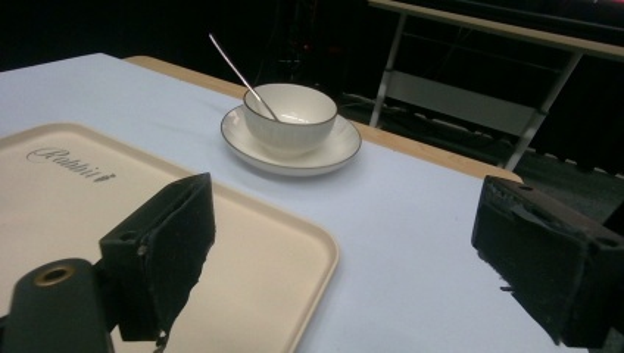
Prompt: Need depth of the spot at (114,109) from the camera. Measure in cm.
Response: 45.0 cm

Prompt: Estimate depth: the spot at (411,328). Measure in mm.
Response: 246 mm

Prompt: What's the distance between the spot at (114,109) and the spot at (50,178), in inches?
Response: 6.6 in

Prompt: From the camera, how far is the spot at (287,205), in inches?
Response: 13.5 in

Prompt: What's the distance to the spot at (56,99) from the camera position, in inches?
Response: 17.7 in

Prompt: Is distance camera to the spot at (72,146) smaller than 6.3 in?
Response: no

